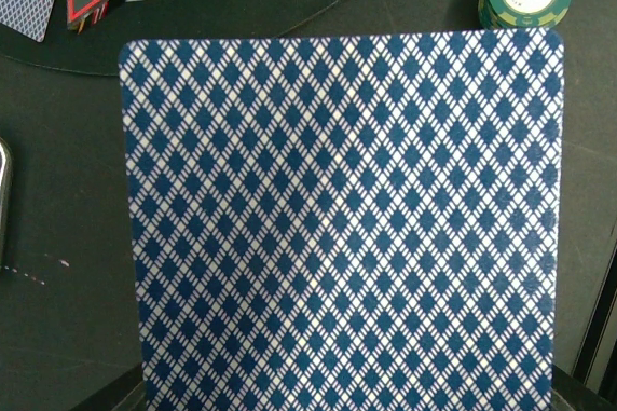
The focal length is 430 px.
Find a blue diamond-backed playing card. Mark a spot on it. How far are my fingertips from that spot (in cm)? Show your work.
Where the fingertips would meet: pixel (345, 356), depth ≈ 9.6 cm
Blue diamond-backed playing card: pixel (343, 199), depth ≈ 6.1 cm
Ahead = object depth − fingertip depth = 6.1 − 9.6 = -3.5 cm
Right of the fingertips ≈ -0.1 cm
Down from the fingertips ≈ -3.5 cm
Total distance = √(ahead² + right² + down²) = √((-3.5)² + (-0.1)² + (-3.5)²) = 5.0 cm
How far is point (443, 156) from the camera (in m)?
0.060
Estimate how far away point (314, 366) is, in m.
0.065
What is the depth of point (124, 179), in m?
0.262
